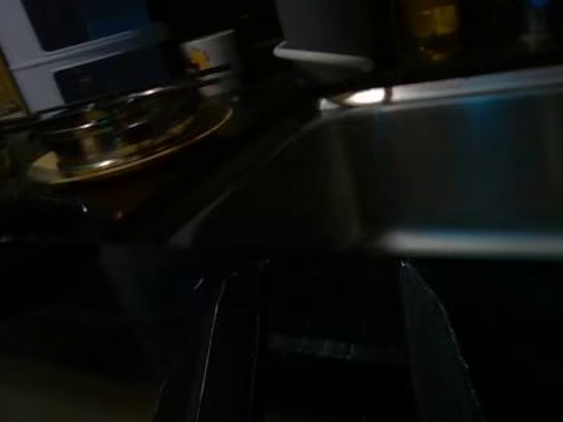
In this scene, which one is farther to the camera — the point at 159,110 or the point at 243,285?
the point at 159,110

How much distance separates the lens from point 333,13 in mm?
604

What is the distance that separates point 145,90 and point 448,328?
0.445 m

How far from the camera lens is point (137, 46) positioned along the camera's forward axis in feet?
2.368

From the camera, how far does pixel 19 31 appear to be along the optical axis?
2.205 ft

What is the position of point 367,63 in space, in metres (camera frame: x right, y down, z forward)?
(0.102, -0.175, 0.602)

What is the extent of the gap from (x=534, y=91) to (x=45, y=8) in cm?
61.4

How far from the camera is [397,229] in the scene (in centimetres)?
65.6

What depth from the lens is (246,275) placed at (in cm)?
9.8

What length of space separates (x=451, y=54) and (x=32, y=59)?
1.780ft

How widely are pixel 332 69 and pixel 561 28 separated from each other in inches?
10.20

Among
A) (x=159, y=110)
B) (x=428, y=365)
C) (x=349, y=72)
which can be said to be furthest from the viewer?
(x=349, y=72)

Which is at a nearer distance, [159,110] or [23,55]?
[159,110]

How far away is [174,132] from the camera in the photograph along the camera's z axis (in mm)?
490

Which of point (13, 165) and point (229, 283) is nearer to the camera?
point (229, 283)

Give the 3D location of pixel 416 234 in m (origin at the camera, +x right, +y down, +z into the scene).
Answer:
(0.172, 0.029, 0.652)

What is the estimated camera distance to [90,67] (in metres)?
0.696

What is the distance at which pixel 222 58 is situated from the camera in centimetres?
75.1

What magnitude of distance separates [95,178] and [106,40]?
0.316 metres

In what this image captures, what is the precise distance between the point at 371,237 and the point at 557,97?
262 mm

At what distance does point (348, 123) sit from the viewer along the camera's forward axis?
615 millimetres

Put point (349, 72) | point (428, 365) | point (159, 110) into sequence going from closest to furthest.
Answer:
point (428, 365) < point (159, 110) < point (349, 72)

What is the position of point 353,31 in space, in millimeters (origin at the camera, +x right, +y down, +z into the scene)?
(88, -219, 620)
